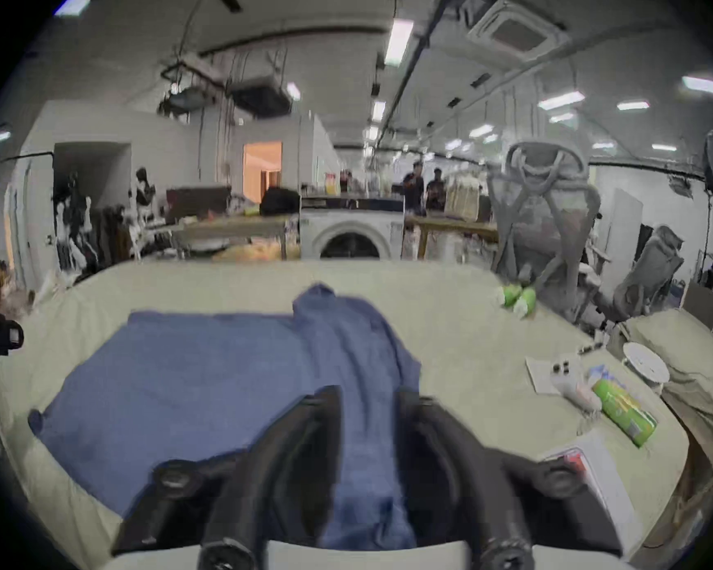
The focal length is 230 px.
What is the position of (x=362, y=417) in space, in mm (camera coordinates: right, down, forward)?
(7, 167, 263)

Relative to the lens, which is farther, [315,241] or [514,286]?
[315,241]

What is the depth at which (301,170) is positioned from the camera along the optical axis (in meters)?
5.544

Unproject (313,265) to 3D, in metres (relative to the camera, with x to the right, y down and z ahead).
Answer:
(-0.170, -0.077, 0.912)

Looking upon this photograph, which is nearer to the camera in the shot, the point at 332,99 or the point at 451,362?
the point at 451,362

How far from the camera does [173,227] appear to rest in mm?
978

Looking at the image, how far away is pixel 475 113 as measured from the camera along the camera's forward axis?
18.009 feet

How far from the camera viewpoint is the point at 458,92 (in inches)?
212.20

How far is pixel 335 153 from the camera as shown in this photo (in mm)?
6834

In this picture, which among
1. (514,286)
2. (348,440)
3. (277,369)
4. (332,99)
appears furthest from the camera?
(332,99)

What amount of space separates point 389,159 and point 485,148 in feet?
10.893

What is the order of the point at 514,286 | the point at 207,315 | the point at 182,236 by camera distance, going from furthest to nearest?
1. the point at 182,236
2. the point at 514,286
3. the point at 207,315

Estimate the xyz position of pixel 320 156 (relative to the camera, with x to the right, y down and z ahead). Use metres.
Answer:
(-1.063, -3.712, 6.036)

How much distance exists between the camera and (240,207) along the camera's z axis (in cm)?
125.8

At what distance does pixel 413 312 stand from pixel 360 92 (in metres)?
7.912

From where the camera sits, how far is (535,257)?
2.569ft

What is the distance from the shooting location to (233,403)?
0.875 ft

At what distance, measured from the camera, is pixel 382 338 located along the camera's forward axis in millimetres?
429

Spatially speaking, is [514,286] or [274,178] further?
[274,178]

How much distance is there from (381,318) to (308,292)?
0.173m

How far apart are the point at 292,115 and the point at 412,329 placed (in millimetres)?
6641

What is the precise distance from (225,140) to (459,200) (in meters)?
6.308

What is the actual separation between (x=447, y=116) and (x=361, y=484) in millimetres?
9564
